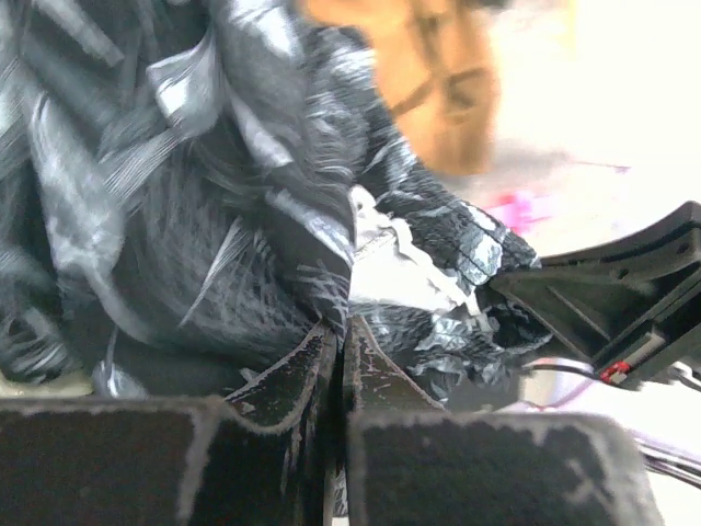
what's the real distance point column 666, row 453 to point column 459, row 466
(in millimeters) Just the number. 891
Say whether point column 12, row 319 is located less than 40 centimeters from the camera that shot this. Yes
